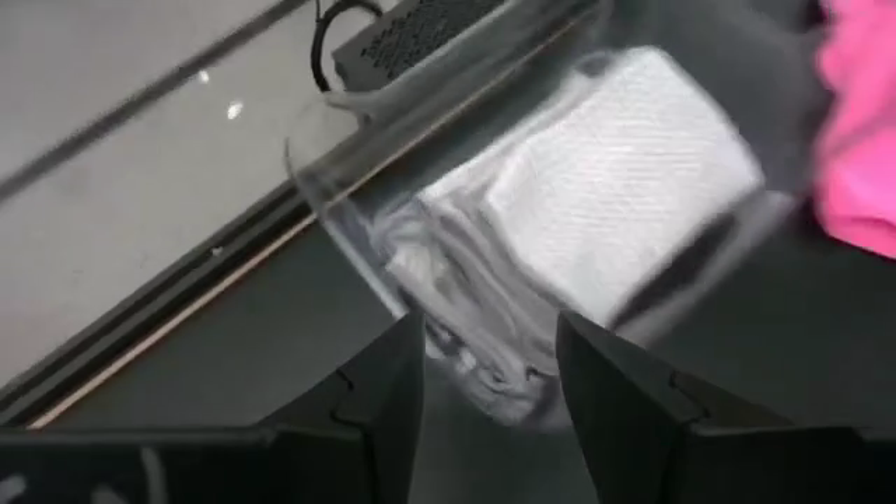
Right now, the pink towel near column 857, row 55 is 373 millimetres from the gripper tips.
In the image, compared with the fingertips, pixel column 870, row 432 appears lower.
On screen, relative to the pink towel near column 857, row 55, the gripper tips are lower.
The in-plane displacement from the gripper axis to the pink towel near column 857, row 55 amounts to 270 millimetres right and 80 millimetres up.
